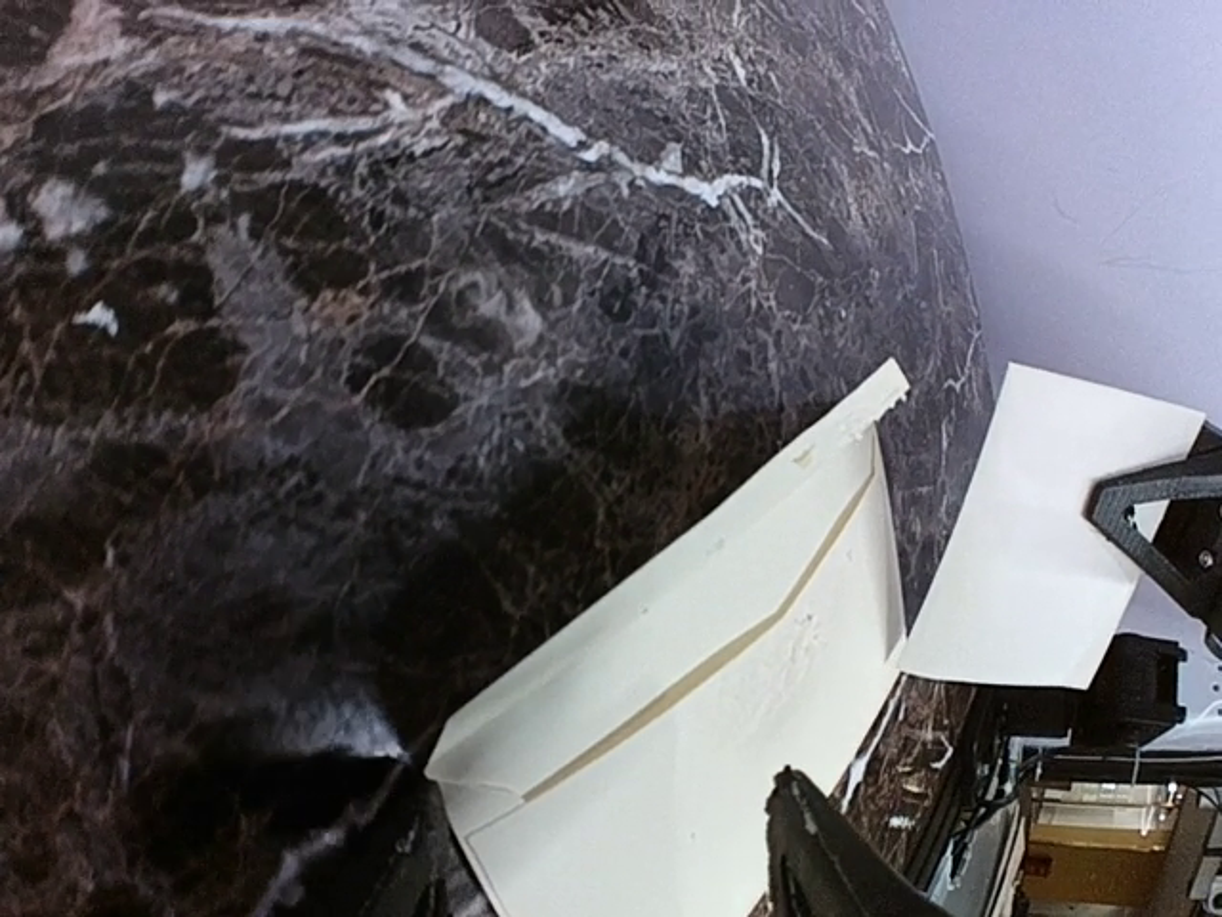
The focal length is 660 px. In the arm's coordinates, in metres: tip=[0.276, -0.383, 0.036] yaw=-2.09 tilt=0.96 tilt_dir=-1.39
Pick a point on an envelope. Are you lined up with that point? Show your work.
Envelope: pixel (1028, 597)
Where the gripper would land, going straight down: (515, 776)
Gap right in the picture ≈ 0.195 m
Gap up in the picture ≈ 0.016 m
Picture right, in the arm's axes = (cos(yaw), sin(yaw)) = (cos(-2.09), sin(-2.09)) = (-0.496, -0.868)
Picture up, in the arm's axes = (-sin(yaw), cos(yaw)) = (0.868, -0.496)
Move = gap right · picture right + gap up · picture up = 0.195 · (-0.496, -0.868) + 0.016 · (0.868, -0.496) = (-0.083, -0.177) m
New position = tip + move = (0.276, -0.383) + (-0.083, -0.177) = (0.193, -0.560) m
Distance to move = √((-0.083)² + (-0.177)²) = 0.195 m
Lined up (within 0.02 m)? 0.195 ≥ 0.02, so no
